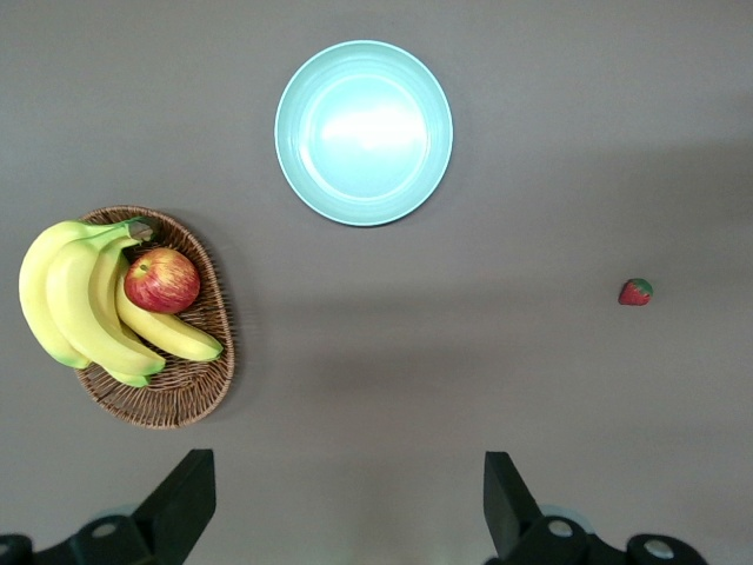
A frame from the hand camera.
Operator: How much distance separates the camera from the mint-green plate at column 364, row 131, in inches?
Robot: The depth is 20.4 in.
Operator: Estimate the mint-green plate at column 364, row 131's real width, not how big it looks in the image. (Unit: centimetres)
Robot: Looks like 20.0 cm.
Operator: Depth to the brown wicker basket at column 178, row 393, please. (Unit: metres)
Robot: 0.578 m.
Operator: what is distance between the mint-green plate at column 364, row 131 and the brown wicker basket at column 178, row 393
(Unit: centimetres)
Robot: ~39.8 cm
